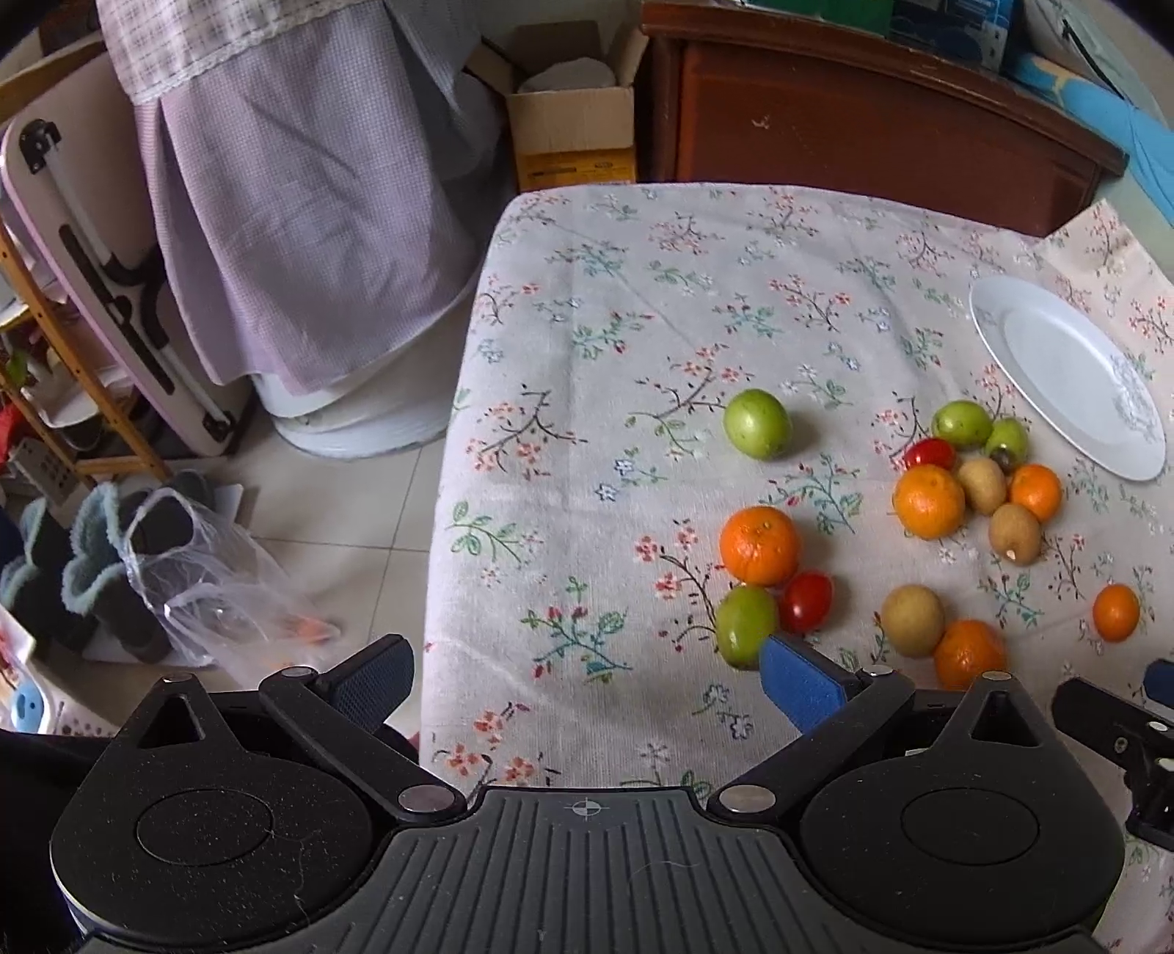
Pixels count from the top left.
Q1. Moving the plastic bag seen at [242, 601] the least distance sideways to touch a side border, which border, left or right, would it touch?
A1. Left.

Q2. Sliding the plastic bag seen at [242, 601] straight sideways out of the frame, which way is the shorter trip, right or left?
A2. Left.

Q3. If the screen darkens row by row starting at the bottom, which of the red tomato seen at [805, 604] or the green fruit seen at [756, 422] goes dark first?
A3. The red tomato.

